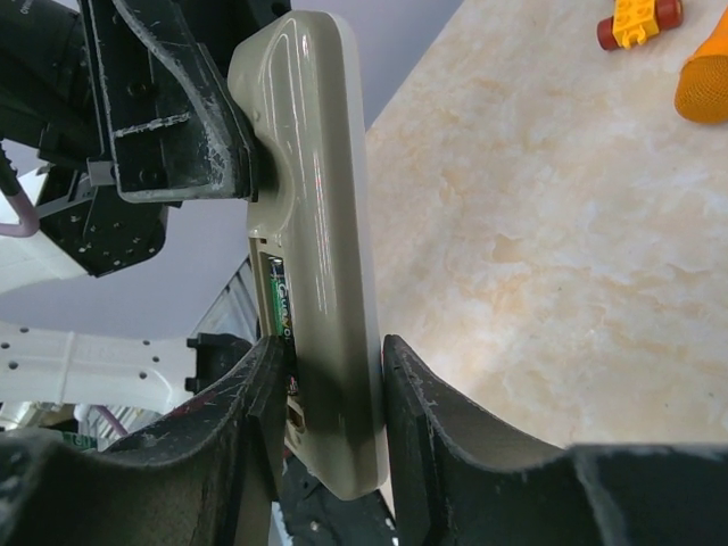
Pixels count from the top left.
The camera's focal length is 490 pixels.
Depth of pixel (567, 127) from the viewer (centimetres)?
46.6cm

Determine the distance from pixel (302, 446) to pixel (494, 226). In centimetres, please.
38.4cm

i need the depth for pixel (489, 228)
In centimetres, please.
48.4cm

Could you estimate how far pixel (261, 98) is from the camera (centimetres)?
12.0cm

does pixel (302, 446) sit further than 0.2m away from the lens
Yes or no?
no

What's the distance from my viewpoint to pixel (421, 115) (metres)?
0.629m

